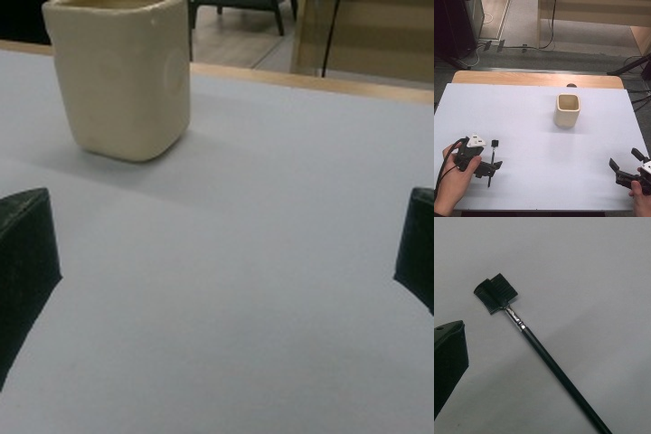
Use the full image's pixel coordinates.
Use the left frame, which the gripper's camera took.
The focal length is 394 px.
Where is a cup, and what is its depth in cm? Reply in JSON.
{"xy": [120, 78], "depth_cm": 26.0}
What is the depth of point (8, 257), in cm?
7.4
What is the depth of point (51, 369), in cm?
17.4
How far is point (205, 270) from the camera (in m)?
0.218
